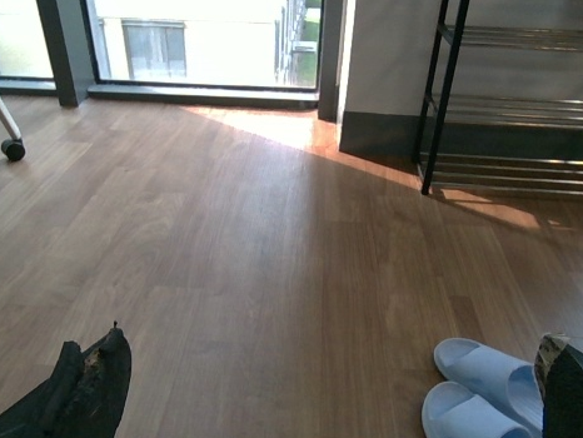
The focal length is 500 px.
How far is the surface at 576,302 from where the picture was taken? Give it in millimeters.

881 millimeters

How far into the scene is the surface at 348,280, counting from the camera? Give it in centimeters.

91.4 centimeters

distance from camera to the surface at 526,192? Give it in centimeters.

122.3 centimeters

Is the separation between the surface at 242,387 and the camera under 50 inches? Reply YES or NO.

YES

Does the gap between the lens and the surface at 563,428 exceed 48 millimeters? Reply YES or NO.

YES

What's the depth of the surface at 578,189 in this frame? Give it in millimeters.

1248 millimeters

